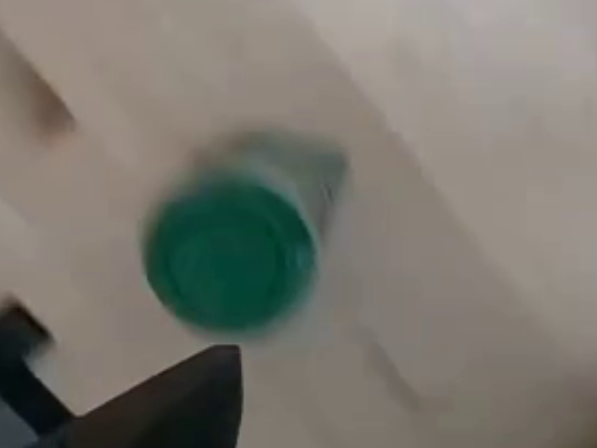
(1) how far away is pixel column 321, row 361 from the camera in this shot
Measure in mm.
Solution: Approximately 302mm.
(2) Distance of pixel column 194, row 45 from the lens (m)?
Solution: It's roughly 0.282m from the lens.
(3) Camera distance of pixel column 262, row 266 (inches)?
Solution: Pixel column 262, row 266 sits about 7.2in away.
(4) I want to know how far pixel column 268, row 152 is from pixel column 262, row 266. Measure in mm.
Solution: It's about 111mm.
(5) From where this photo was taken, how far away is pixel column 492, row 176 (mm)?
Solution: Around 276mm.
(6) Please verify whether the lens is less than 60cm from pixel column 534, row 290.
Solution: yes
